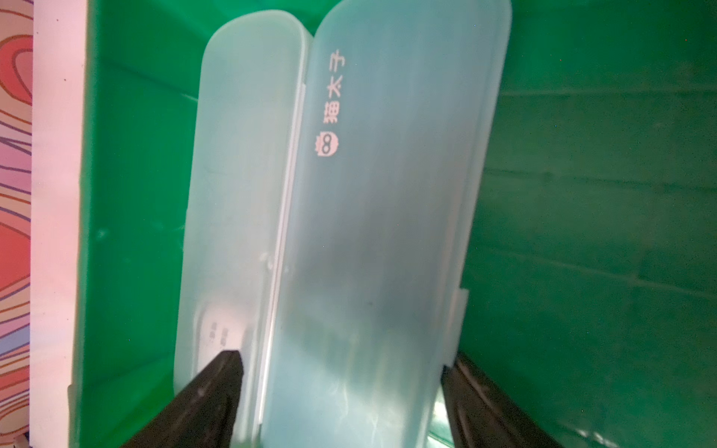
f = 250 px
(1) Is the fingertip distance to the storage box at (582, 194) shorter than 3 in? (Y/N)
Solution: N
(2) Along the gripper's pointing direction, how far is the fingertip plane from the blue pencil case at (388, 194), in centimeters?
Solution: 3.5
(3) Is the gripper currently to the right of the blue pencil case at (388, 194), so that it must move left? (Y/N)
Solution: N
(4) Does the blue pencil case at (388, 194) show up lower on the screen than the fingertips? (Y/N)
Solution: N
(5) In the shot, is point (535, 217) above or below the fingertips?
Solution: above
